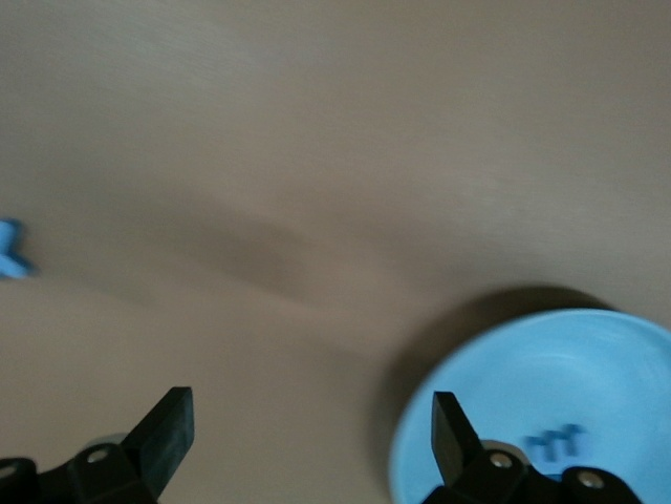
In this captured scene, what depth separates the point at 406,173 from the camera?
223 millimetres

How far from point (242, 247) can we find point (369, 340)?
3.70 inches

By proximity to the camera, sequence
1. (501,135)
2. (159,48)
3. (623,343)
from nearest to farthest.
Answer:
(159,48)
(501,135)
(623,343)

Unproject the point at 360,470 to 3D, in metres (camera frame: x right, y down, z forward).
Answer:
(0.014, 0.145, 0.273)

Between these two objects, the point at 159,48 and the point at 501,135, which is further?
the point at 501,135

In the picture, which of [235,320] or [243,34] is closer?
[243,34]

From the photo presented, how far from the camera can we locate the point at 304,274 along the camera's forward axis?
0.23m

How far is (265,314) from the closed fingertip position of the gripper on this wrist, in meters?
0.09

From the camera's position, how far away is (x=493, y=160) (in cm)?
22.3

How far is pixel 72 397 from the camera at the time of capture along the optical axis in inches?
9.72

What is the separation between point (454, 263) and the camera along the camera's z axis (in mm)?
238

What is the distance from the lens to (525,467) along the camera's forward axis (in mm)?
103

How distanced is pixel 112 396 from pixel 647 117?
0.35 meters

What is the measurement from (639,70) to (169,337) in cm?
30.0

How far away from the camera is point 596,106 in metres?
0.22

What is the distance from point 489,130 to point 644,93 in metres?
0.09

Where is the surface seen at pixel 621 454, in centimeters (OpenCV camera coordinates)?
(18.9, 13.2, 27.0)

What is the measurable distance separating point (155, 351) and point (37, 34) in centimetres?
17.4

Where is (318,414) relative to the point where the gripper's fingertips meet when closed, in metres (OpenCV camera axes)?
(-0.003, 0.039, 0.095)

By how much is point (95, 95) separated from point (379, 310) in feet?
0.62

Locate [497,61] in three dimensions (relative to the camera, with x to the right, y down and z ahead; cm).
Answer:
(8.3, -10.1, 21.0)

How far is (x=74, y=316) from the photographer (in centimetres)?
23.3

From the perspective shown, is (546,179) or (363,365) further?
(363,365)

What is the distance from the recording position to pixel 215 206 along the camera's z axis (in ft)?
0.73

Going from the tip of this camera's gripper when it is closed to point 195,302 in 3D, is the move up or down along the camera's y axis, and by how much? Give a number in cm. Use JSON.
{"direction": "up", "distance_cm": 3.5}

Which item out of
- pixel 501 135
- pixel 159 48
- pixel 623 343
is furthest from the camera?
pixel 623 343

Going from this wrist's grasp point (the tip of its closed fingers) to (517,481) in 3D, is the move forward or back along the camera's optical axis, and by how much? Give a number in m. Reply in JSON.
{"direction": "back", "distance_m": 0.068}
